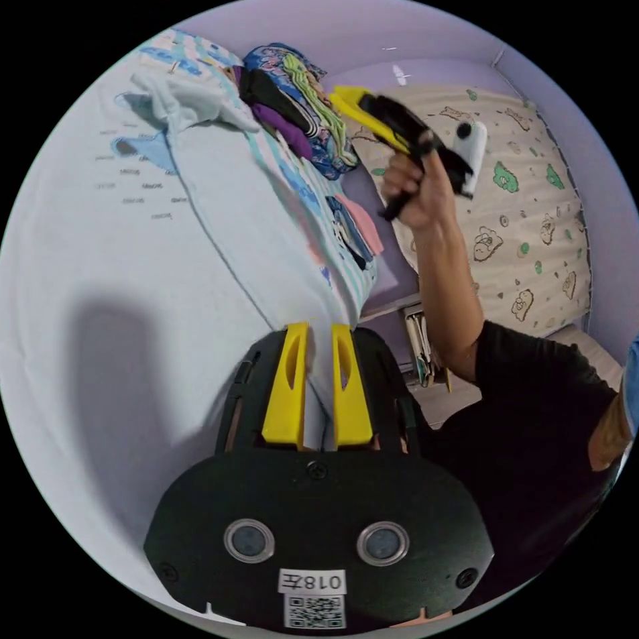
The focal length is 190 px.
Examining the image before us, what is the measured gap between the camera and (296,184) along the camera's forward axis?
48.4 centimetres

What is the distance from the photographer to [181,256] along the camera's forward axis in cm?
12.0

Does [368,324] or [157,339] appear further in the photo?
[368,324]

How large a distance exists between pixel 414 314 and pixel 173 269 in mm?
1135

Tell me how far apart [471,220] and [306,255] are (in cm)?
139.5

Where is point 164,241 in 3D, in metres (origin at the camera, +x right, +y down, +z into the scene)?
(-0.118, -0.060, 0.108)

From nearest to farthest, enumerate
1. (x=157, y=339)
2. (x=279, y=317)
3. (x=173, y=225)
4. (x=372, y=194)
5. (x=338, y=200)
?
(x=157, y=339), (x=173, y=225), (x=279, y=317), (x=338, y=200), (x=372, y=194)

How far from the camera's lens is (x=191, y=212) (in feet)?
0.445

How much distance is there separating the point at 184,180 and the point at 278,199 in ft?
0.679

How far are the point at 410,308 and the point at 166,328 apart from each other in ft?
3.927

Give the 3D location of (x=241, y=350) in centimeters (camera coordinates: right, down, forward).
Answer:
(-6.5, 2.5, 14.9)

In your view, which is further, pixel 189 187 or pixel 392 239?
pixel 392 239

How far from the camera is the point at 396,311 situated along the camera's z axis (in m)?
1.174

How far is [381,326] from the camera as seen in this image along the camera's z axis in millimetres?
1244

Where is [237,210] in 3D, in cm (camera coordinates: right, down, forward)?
(-10.0, -13.3, 19.6)

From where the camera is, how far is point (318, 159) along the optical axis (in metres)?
0.824

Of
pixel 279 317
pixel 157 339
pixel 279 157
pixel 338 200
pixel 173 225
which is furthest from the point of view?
pixel 338 200

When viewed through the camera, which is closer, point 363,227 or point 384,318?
point 363,227

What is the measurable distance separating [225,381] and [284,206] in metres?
0.333

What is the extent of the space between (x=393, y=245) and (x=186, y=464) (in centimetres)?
149.0

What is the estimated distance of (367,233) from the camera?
2.908 feet

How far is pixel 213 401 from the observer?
0.110m

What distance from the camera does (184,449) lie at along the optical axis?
0.257 ft
